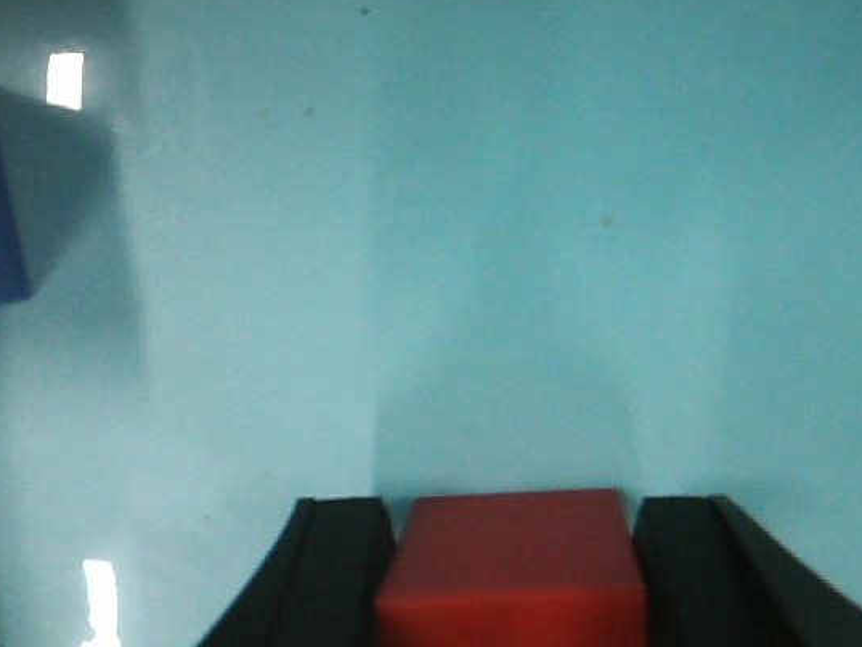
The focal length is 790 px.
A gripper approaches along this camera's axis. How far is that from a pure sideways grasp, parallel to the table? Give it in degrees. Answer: 80
